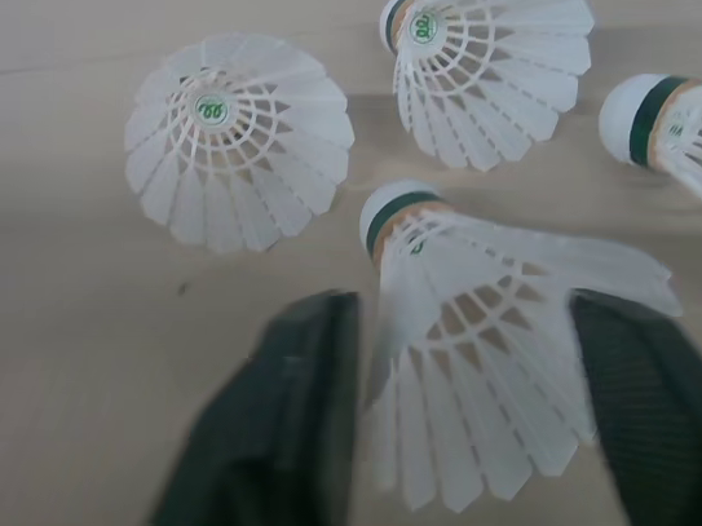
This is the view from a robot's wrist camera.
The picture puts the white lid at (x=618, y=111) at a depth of 147 millimetres.
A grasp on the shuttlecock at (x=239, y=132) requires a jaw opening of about 66 millimetres.
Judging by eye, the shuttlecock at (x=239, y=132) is 157 millimetres from the camera.
